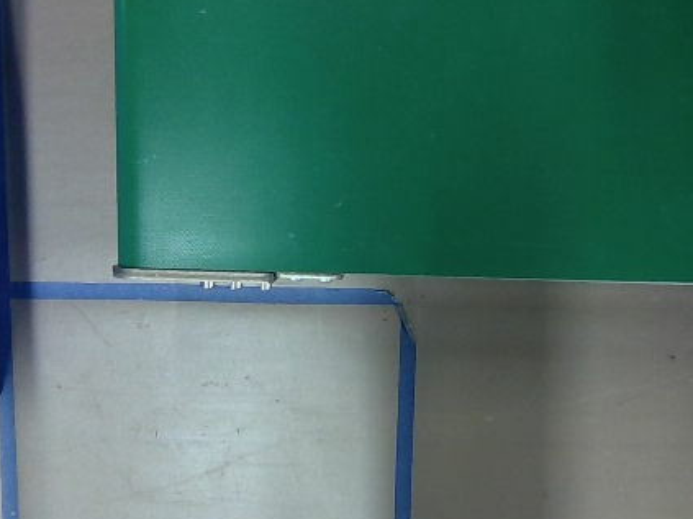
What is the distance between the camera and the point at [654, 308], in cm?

Around 44.7cm.

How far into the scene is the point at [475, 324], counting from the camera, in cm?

Around 45.2cm.

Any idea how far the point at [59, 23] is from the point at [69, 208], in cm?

Around 10.4cm.

